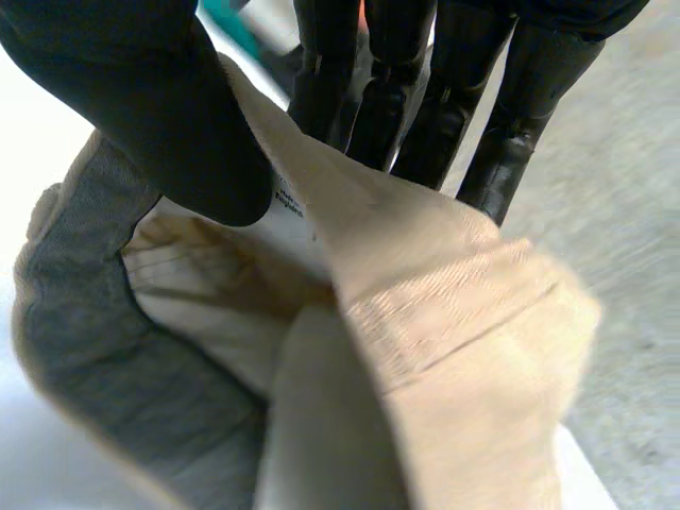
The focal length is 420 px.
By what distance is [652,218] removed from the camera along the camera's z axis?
1.904 ft

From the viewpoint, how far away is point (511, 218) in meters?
0.702

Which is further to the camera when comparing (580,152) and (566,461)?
(580,152)

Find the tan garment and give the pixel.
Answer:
(457, 318)

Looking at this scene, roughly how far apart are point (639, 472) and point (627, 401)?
87mm

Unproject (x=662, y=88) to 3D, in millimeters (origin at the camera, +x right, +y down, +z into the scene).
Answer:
(473, -237, 602)

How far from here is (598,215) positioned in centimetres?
62.3

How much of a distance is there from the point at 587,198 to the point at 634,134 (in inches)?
4.34

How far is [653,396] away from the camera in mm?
544

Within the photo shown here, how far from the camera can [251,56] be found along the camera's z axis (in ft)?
1.652

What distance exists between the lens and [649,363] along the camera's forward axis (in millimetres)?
553

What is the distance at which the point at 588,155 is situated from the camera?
2.119 feet

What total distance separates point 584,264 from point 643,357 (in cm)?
14.6

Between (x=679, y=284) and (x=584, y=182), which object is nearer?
(x=679, y=284)

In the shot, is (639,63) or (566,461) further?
(639,63)

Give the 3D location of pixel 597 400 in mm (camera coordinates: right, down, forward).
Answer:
(366, 208, 580)

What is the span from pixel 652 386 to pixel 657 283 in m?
0.137

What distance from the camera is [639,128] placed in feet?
2.001
